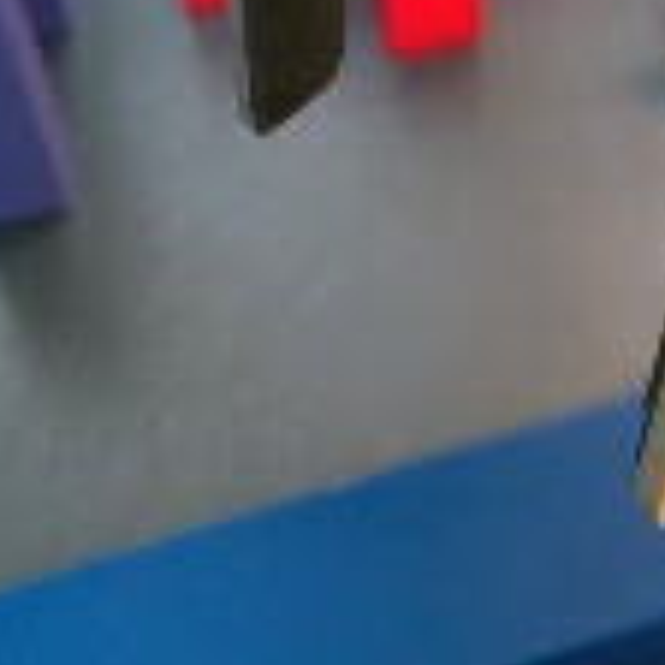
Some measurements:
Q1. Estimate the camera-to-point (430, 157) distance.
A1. 11.0 inches

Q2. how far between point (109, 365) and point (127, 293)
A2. 0.7 inches

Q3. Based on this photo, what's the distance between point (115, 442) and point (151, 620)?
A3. 2.8 inches

